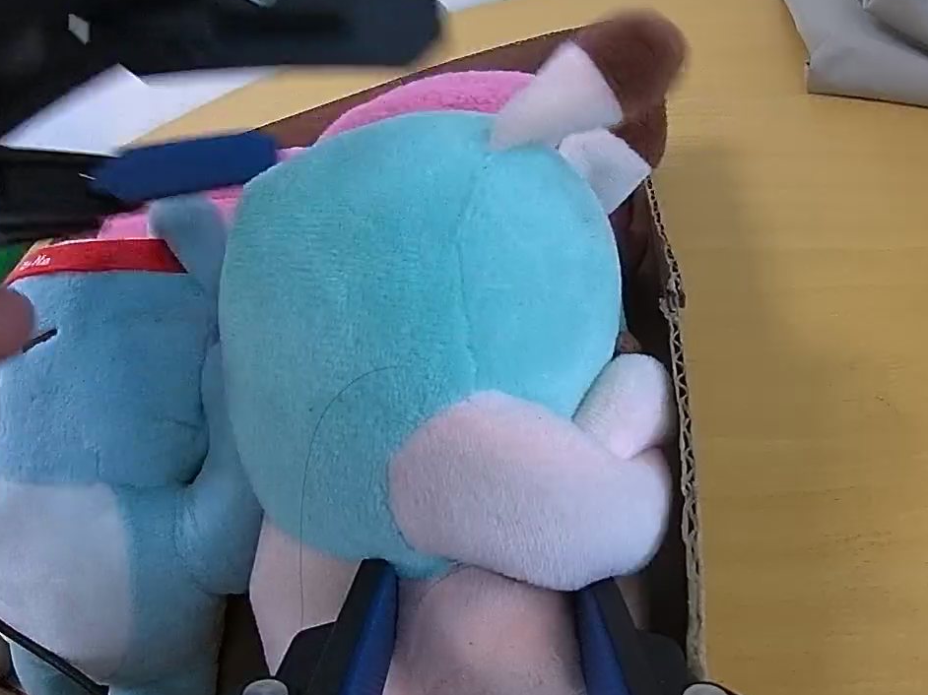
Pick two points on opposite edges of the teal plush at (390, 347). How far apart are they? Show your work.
Physical size ≈ 8.7 cm
Edge pixels: (226, 366), (618, 323)
Apparent size = √((618 - 226)² + (366 - 323)²) = 394 px
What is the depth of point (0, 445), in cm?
15.4
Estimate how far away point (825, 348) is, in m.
0.217
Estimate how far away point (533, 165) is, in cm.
12.4
